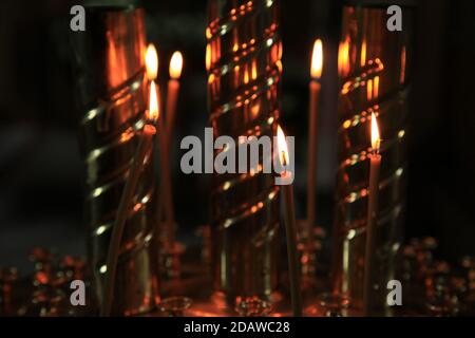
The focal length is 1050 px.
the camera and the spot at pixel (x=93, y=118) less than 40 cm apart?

no

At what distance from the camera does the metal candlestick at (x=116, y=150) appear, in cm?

85.6 cm

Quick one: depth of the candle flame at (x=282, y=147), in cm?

72.0 cm

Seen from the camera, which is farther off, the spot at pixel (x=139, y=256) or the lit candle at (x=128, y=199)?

the spot at pixel (x=139, y=256)

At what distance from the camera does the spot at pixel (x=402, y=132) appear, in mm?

879 mm

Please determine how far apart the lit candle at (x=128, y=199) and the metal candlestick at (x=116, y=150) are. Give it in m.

0.114 m

